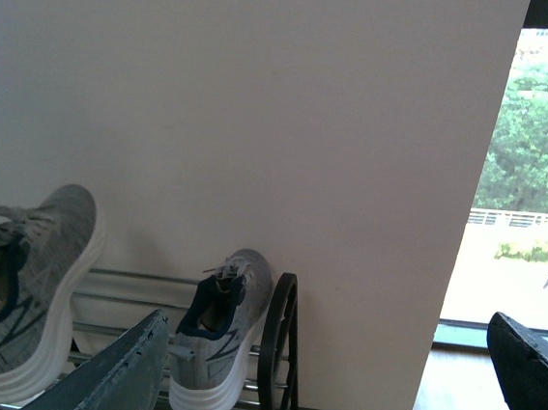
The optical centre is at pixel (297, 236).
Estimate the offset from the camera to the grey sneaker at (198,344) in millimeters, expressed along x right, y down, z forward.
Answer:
(-95, 106, 373)
